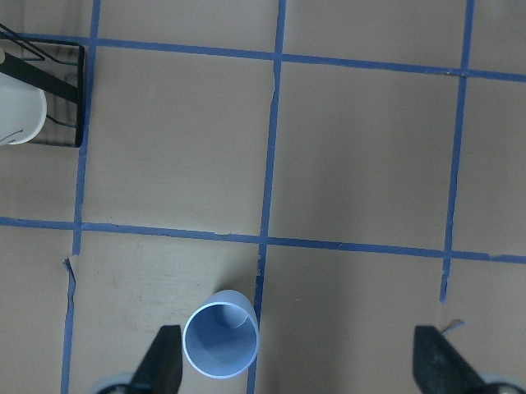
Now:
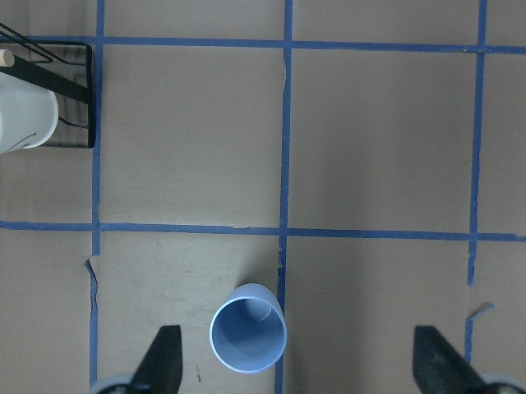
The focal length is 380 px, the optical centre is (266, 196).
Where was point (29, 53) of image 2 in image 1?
[22, 51]
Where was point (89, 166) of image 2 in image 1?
[74, 165]
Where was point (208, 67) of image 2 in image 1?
[198, 75]
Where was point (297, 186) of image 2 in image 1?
[280, 196]
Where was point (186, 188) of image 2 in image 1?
[170, 192]
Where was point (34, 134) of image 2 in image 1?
[21, 130]
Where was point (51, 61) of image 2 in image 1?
[43, 59]
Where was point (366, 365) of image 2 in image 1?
[338, 376]
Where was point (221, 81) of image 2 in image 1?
[210, 89]
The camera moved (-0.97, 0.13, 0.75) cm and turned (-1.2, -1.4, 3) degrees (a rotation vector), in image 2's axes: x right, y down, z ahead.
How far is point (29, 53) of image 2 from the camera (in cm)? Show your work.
In image 1: (22, 51)
Lens distortion: small
Without the rotation = (22, 51) rotated by (1.2, 1.4, -3) degrees = (26, 57)
Shift in y = 57 - 53 = 4 px, too small to triangulate
Depth: about 46.4 cm
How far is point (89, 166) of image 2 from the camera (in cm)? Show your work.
In image 1: (74, 165)
Lens distortion: small
Without the rotation = (74, 165) rotated by (1.2, 1.4, -3) degrees = (84, 167)
Shift in x = 84 - 89 = -5 px, too small to triangulate
Depth: about 47.5 cm
